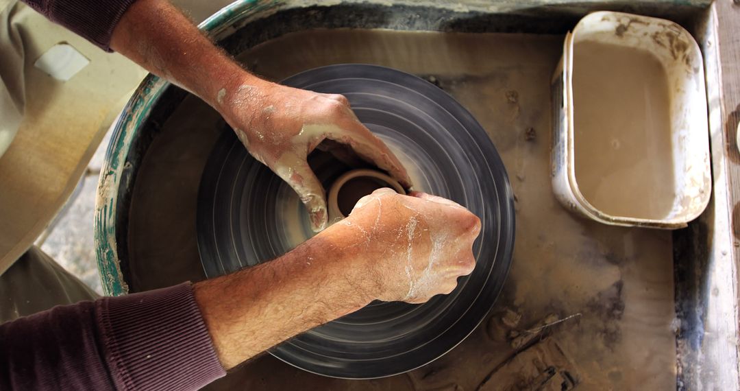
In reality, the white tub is 14.2 cm wide.
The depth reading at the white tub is 59.4 cm.
